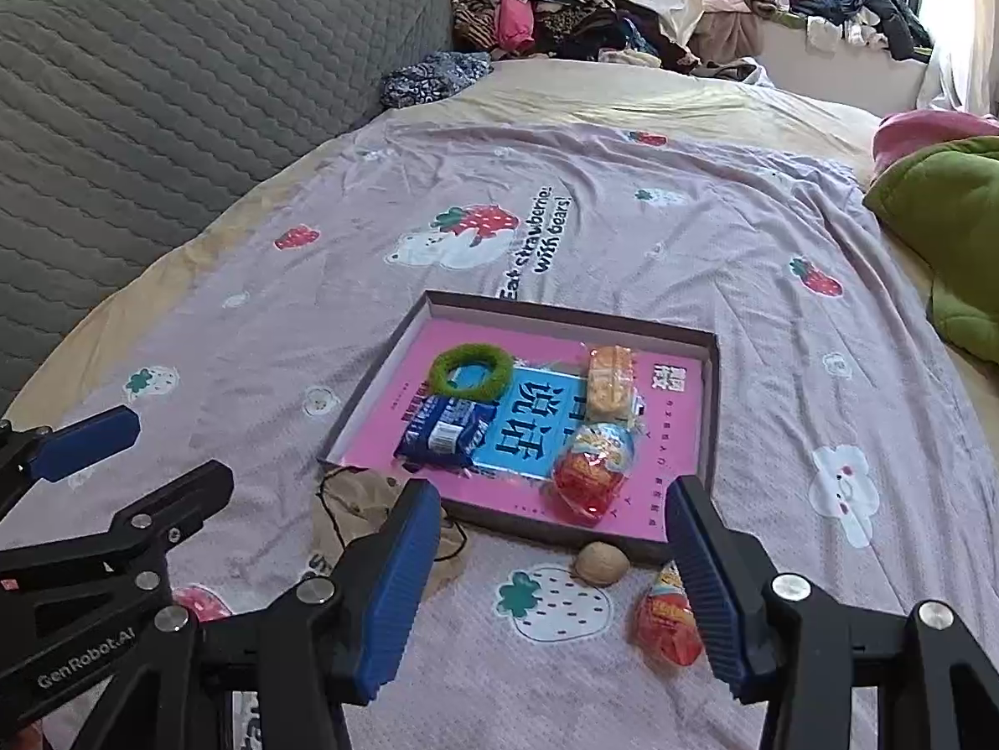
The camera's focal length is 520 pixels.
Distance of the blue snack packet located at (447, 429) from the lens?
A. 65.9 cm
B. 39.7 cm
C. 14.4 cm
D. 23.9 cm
B. 39.7 cm
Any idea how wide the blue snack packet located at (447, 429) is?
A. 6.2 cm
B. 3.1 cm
A. 6.2 cm
